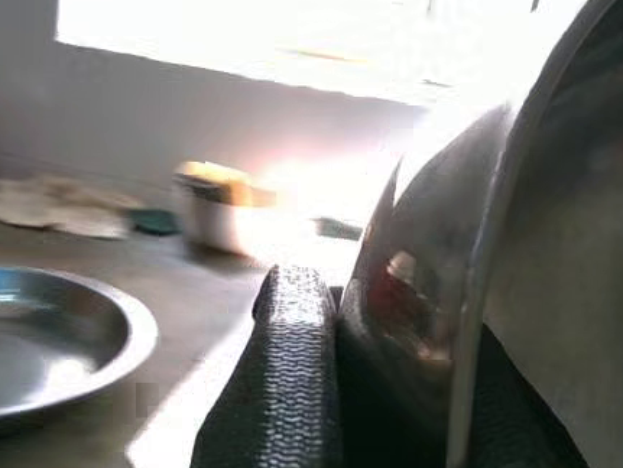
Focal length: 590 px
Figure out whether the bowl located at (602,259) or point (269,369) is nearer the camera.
That's point (269,369).

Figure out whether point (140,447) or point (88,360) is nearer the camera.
That's point (140,447).

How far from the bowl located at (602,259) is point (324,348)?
approx 10.3 cm

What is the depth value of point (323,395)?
About 6.3 cm.

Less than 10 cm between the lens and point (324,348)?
yes

